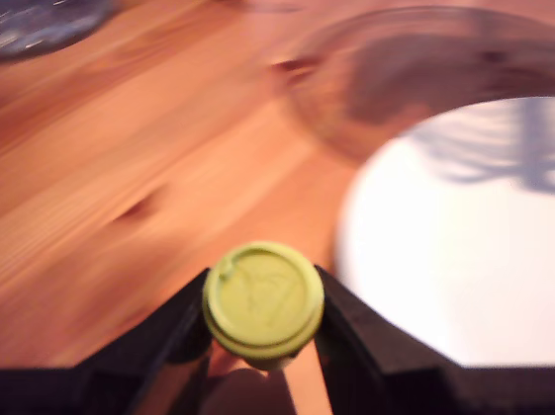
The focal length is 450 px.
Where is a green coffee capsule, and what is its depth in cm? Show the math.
Position in the image: (263, 298)
Opposite edges: (220, 345), (306, 259)
Span in pixels = sqrt((306 - 220)^2 + (345 - 259)^2) = 122 px
Real span ≈ 3.0 cm
Distance = focal length * real span / span in pixels = 450 * 3.0 / 122 = 11.1 cm
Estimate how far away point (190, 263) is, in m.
0.196
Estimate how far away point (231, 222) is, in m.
0.211
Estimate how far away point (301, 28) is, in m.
0.341
